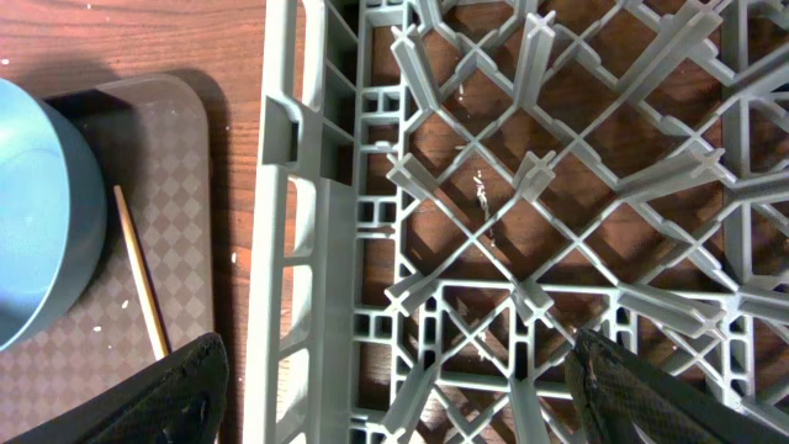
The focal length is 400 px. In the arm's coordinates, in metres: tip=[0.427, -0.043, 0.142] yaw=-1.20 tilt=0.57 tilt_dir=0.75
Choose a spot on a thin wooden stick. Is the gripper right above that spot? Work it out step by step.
Thin wooden stick: at (132, 246)
Where the gripper would land: (446, 305)
Error right in the picture: about -0.231 m
Error up in the picture: about 0.034 m
Picture right, in the arm's axes = (cos(yaw), sin(yaw)) = (cos(-1.20), sin(-1.20)) = (0.362, -0.932)
Picture up, in the arm's axes = (-sin(yaw), cos(yaw)) = (0.932, 0.362)
Move = error right * picture right + error up * picture up = -0.231 * (0.362, -0.932) + 0.034 * (0.932, 0.362) = (-0.052, 0.228) m
Target = tip + move = (0.427, -0.043) + (-0.052, 0.228) = (0.375, 0.185) m
Length of the move = sqrt((-0.052)^2 + 0.228^2) = 0.234 m
Lined up (within 0.02 m)? 0.234 >= 0.02, so no
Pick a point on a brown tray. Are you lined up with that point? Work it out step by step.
Brown tray: at (138, 116)
Where the gripper would land: (446, 305)
Error right in the picture: about -0.235 m
Error up in the picture: about 0.133 m
Picture right, in the arm's axes = (cos(yaw), sin(yaw)) = (cos(-1.20), sin(-1.20)) = (0.362, -0.932)
Picture up, in the arm's axes = (-sin(yaw), cos(yaw)) = (0.932, 0.362)
Move = error right * picture right + error up * picture up = -0.235 * (0.362, -0.932) + 0.133 * (0.932, 0.362) = (0.039, 0.267) m
Target = tip + move = (0.427, -0.043) + (0.039, 0.267) = (0.466, 0.224) m
Length of the move = sqrt(0.039^2 + 0.267^2) = 0.270 m
Lined up (within 0.02 m)? 0.270 >= 0.02, so no
